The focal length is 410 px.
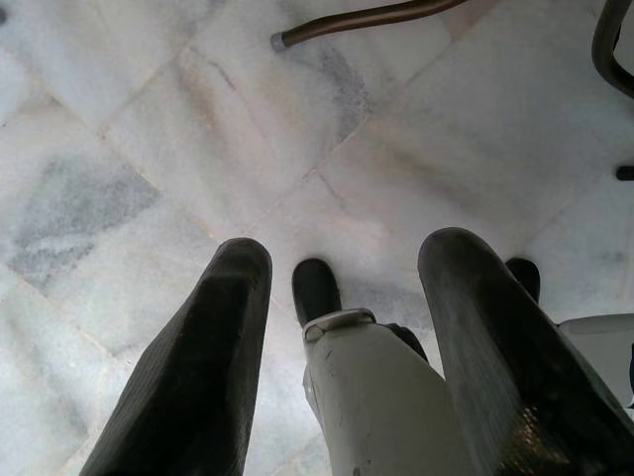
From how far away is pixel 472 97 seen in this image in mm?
632

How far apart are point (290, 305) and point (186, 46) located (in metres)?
0.436

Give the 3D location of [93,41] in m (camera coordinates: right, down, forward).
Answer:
(-0.354, -0.307, 0.624)

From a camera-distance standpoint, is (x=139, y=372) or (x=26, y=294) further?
(x=26, y=294)

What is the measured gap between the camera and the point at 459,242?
94 mm

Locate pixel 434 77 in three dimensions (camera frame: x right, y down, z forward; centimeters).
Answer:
(17.9, -25.1, 62.9)

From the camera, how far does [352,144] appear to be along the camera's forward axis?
2.068 ft

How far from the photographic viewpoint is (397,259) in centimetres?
63.8

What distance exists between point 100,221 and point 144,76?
235 mm

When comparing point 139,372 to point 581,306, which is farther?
point 581,306

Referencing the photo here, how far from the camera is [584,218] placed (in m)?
0.645

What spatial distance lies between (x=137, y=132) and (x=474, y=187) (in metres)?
0.536

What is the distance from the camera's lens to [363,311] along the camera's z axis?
37.5 centimetres

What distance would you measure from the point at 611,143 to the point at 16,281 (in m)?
0.970

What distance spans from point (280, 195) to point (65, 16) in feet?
1.442

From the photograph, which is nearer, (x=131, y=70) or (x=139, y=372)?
(x=139, y=372)

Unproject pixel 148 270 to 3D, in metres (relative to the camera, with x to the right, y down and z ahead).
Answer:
(-0.270, 0.051, 0.630)

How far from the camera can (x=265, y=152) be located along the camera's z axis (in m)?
0.627

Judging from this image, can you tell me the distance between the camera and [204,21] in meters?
0.623

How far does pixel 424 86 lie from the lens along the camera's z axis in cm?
63.0

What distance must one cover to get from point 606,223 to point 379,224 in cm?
37.0
